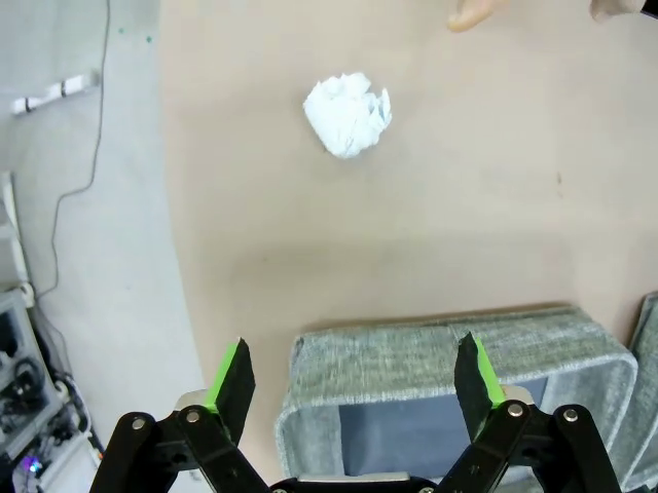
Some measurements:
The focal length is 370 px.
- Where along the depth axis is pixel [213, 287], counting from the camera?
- 0.300m.
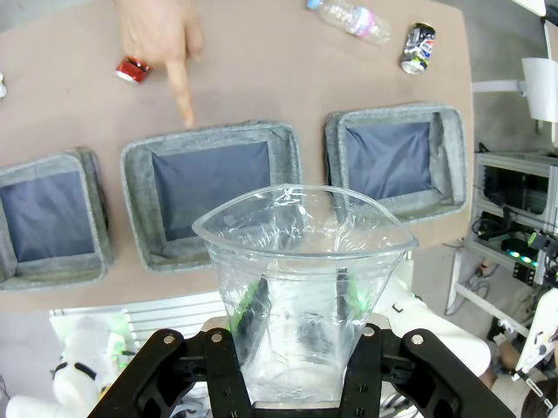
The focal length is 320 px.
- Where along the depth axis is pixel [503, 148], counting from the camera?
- 1.819m.
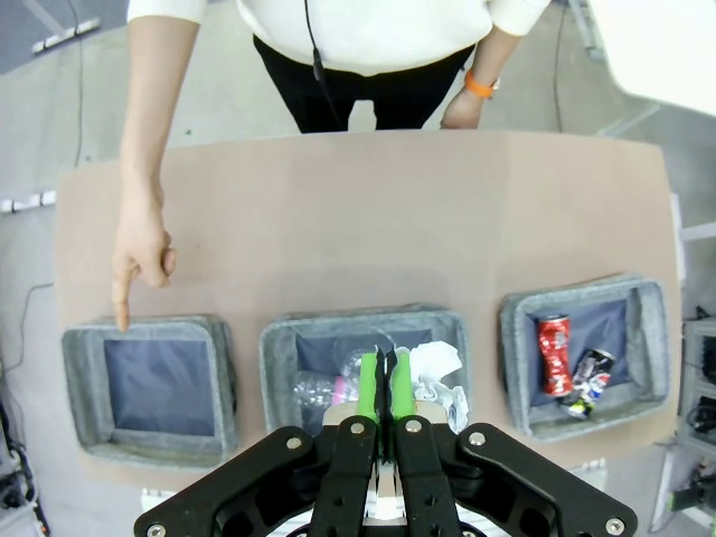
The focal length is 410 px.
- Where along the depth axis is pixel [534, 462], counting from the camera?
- 0.091m.
